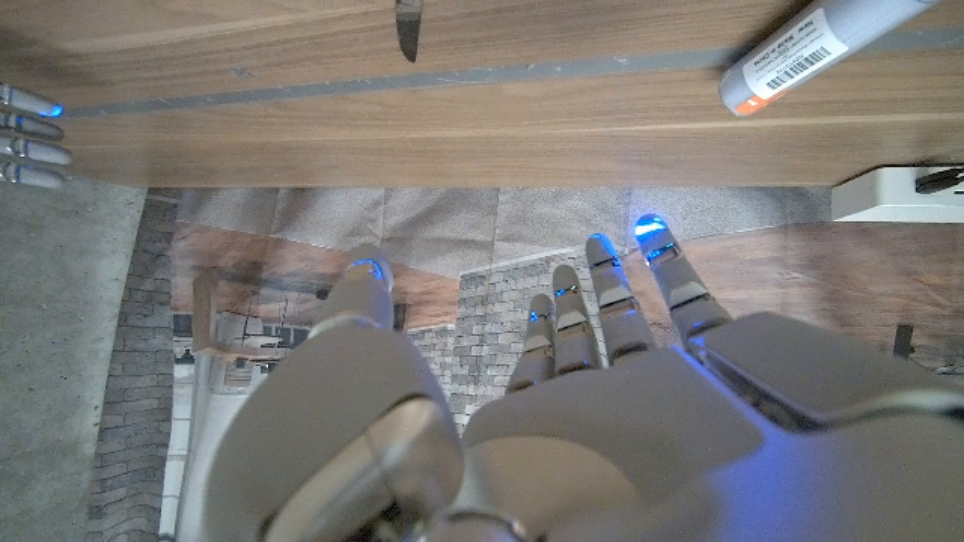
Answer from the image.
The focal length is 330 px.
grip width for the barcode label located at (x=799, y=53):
2.6 centimetres
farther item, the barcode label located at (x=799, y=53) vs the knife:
the knife
